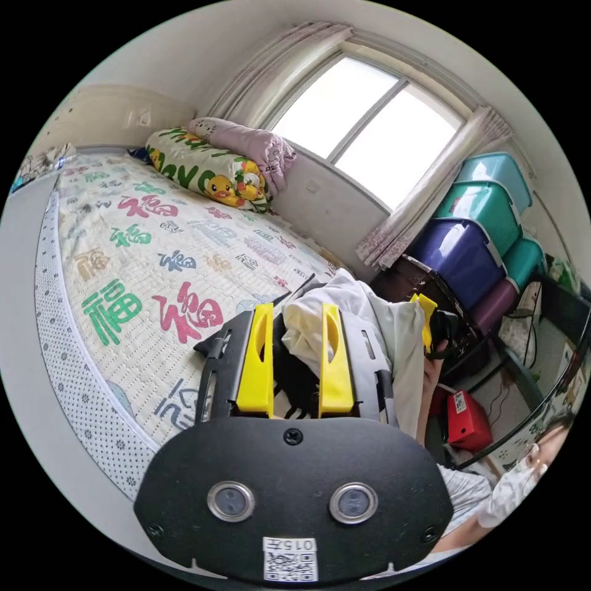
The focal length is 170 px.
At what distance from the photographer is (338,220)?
1.329 metres

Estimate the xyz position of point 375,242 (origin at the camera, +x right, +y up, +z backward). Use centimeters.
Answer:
(57.6, 43.7, -115.6)

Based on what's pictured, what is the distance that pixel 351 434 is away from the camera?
46 millimetres

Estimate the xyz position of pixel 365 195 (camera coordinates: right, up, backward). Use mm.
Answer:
(546, 859, -1177)

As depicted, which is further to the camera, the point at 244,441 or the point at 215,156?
the point at 215,156

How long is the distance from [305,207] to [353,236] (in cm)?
48.4

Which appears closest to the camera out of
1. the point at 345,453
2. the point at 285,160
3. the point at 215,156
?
the point at 345,453

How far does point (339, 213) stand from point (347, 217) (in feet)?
0.242

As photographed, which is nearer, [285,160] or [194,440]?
[194,440]

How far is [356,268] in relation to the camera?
143.9 cm

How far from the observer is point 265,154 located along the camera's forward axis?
967 mm

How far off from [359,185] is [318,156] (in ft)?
1.429

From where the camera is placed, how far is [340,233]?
1368 millimetres

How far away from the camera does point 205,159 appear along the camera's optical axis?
28.67 inches

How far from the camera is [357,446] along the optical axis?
42 mm

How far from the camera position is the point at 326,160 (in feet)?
3.766

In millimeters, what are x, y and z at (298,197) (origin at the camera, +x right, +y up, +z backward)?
(6, 902, -1343)

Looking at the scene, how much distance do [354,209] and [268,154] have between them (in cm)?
81.2

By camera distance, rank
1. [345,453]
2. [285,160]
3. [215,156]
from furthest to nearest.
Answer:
1. [285,160]
2. [215,156]
3. [345,453]

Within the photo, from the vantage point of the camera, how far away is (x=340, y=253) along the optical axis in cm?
143.3

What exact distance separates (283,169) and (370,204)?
2.635 feet

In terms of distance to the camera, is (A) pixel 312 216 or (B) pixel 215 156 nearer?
(B) pixel 215 156

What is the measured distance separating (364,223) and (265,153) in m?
0.939
